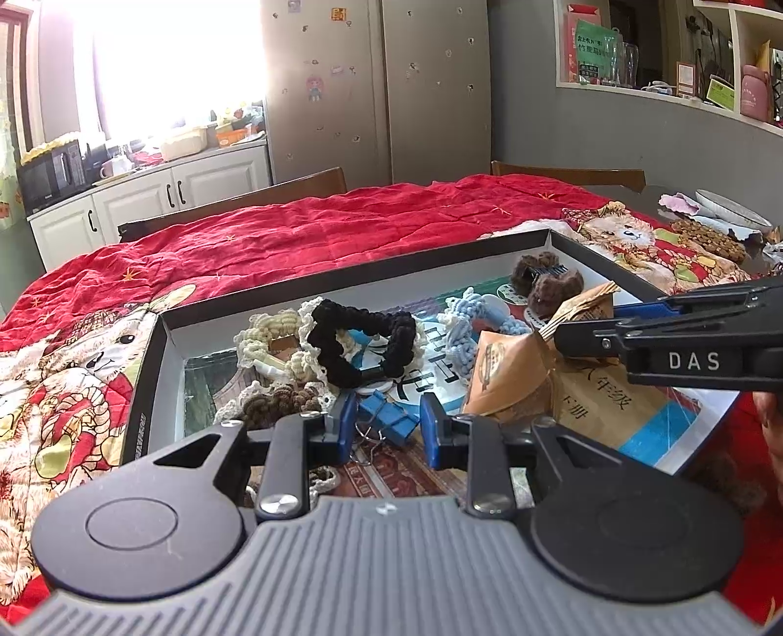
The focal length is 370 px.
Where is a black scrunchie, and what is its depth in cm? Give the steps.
Pixel: (330, 316)
Opposite edges: (307, 339), (413, 355)
Size in the image = sqrt((413 - 307)**2 + (355 - 339)**2) = 107 px
Physical size ~ 5.6 cm
Distance from the camera = focal length * physical size / size in the image = 370 * 5.6 / 107 = 19.4 cm
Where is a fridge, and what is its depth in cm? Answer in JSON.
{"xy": [379, 89], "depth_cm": 116.4}
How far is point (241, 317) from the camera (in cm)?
22.4
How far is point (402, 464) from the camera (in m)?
0.15
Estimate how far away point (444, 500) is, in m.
0.06
